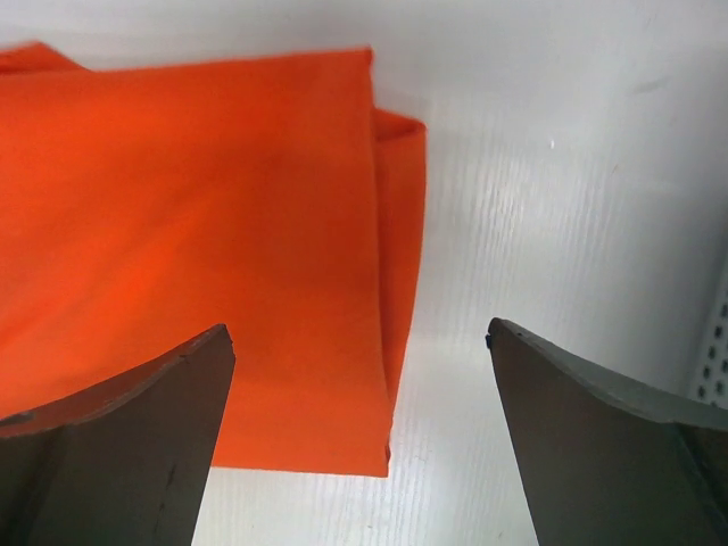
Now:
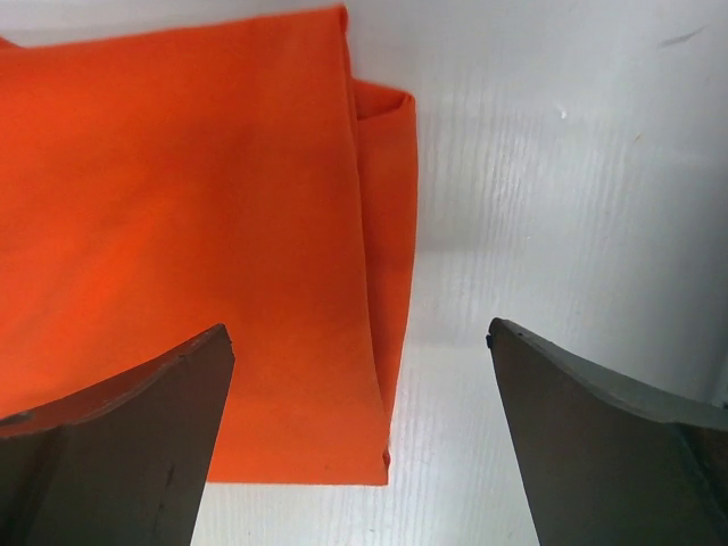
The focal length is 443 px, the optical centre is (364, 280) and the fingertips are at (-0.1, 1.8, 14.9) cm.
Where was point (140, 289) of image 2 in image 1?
[173, 284]
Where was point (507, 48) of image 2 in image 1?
[506, 87]
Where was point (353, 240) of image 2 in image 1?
[366, 247]
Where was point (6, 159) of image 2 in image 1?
[64, 165]
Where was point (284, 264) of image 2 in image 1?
[303, 265]
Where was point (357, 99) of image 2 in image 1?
[377, 125]
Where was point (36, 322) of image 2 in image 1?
[76, 311]
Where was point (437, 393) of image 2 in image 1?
[436, 392]
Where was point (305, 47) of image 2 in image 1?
[334, 80]
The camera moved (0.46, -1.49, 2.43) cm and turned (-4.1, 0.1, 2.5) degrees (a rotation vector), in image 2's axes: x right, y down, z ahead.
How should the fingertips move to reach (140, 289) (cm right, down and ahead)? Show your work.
In image 1: (173, 284)
Lens distortion: small
Without the rotation = (173, 284) rotated by (4.1, -0.1, -2.5) degrees = (172, 261)
Shift in x = 172 − 140 = 32 px
Pixels from centre = 172 − 364 = -192 px
Depth = (focal length × move right − pixels from centre × move ahead) ÷ shift = (443 × 0.46 − (-192) × 2.43) ÷ 32 = (203.78 − (-466.56)) ÷ 32 = 670.34 ÷ 32 = 20.9 cm
Right of the camera = (x − centre x) × depth ÷ focal length = (140 − 364) × 20.9 ÷ 443 = -10.6 cm
Down from the camera = (y − centre y) × depth ÷ focal length = (289 − 280) × 20.9 ÷ 443 = 0.4 cm
Offset = (right, down, depth) − fingertips = (-10.6, 0.4, 20.9) − (-0.1, 1.8, 14.9) = (-10.5, -1.4, 6.0) cm
Would closing now pinch that exact spot? no
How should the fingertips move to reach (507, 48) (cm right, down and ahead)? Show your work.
In image 1: (506, 87)
Lens distortion: small
Without the rotation = (506, 87) rotated by (4.1, -0.1, -2.5) degrees = (501, 42)
Shift in x = 501 − 507 = -6 px, too small to triangulate
Depth by eye ≈ 17.4 cm
Right of the camera ≈ 5.7 cm
Down from the camera ≈ -9.3 cm
Offset = (right, down, depth) − fingertips = (5.7, -9.3, 17.4) − (-0.1, 1.8, 14.9) = (5.8, -11.1, 2.5) cm
Would closing now pinch that exact spot? no
